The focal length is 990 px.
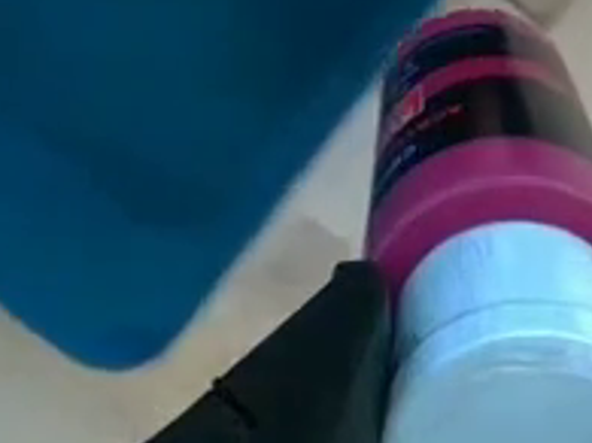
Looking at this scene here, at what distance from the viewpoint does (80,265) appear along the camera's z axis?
0.289 m

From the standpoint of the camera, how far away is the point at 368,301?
0.312 ft

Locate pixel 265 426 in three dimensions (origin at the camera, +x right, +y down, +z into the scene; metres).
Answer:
(-0.002, 0.014, 0.072)

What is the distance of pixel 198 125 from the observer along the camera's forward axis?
0.996 ft

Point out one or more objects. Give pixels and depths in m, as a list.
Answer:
- red paint bottle [493,198]: 0.103 m

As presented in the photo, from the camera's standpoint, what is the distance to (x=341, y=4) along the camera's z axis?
287 millimetres

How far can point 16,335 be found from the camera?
33.1 centimetres

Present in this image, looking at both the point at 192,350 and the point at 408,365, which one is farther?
the point at 192,350

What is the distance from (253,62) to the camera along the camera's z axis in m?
0.296

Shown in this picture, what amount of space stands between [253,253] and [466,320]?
0.736 feet

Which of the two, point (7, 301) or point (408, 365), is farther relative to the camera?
point (7, 301)

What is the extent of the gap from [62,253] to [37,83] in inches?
2.15

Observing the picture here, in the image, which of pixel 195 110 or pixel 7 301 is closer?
pixel 7 301

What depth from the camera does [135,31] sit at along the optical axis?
0.979 ft

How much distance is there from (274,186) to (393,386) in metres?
0.164

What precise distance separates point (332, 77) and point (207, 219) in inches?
2.33

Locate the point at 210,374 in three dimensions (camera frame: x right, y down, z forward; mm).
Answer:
(-25, 48, 326)

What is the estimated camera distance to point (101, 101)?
0.305m
